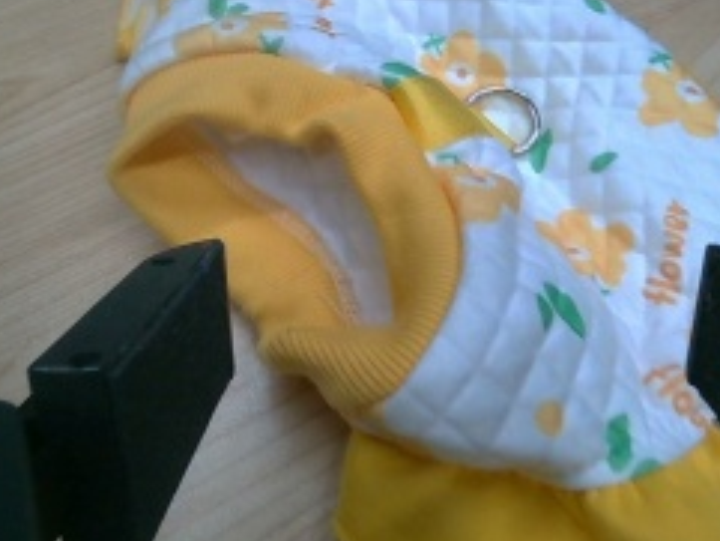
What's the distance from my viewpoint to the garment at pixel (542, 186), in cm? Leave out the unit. 18.9
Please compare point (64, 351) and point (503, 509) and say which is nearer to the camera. point (64, 351)
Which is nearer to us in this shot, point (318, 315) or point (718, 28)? point (318, 315)
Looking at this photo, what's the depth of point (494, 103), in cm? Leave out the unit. 20.1
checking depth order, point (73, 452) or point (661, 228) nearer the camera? point (73, 452)
